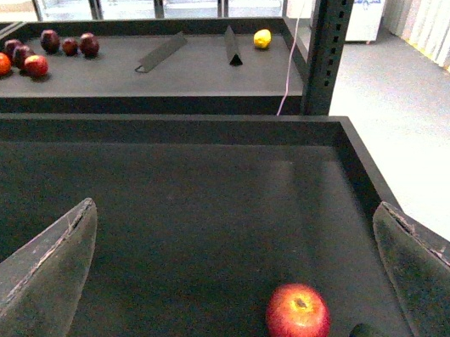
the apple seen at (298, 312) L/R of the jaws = right
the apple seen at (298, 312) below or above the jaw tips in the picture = below
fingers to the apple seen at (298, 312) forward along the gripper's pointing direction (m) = 0.174
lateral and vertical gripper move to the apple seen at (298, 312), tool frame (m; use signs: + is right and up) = (0.104, -0.325)
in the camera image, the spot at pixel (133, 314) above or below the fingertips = below
